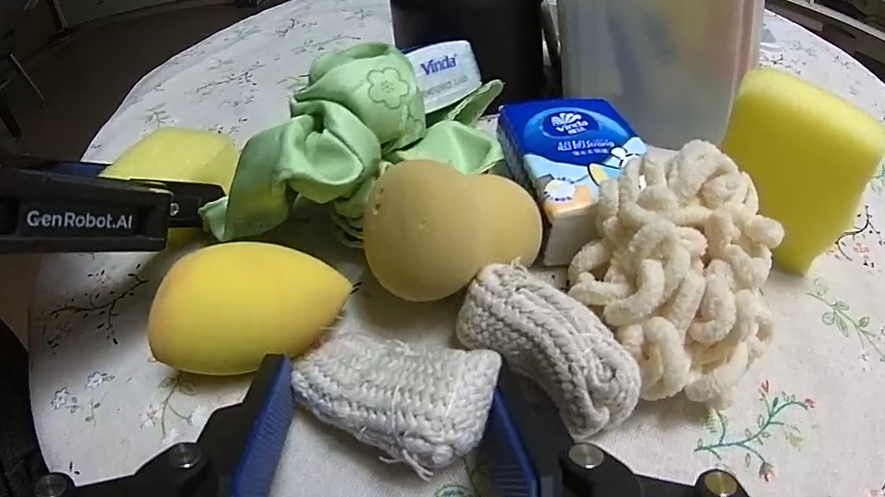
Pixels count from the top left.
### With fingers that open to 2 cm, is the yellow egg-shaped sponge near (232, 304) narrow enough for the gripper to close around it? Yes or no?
No

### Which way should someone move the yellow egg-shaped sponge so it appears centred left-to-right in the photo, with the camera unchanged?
Right

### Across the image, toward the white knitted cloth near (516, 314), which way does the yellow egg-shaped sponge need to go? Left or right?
Right

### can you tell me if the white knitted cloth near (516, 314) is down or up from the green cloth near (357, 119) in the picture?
Down

